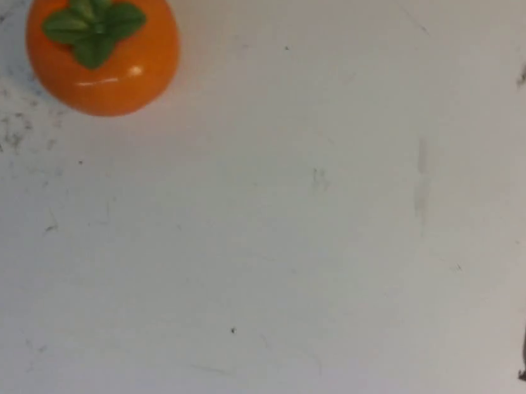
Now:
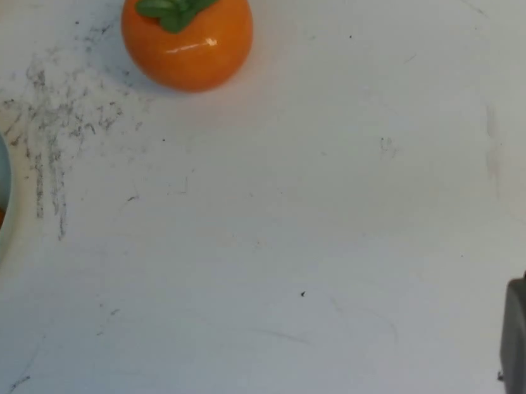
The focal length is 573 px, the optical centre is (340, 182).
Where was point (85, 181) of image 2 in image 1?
out of view
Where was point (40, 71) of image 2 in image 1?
out of view
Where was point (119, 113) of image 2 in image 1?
[27, 127]
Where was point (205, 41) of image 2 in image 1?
[125, 74]
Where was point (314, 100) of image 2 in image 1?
[245, 123]
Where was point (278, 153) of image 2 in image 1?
[207, 183]
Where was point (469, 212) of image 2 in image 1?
[395, 254]
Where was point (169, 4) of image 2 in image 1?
[83, 25]
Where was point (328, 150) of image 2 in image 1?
[260, 181]
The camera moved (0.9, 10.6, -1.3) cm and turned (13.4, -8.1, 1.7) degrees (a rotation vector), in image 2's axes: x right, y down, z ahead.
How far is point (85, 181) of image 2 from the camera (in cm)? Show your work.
Match in image 1: out of view, so can't triangulate
Depth ≈ 37.7 cm
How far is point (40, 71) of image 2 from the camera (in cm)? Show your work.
Match in image 1: out of view, so can't triangulate
Depth ≈ 42.1 cm
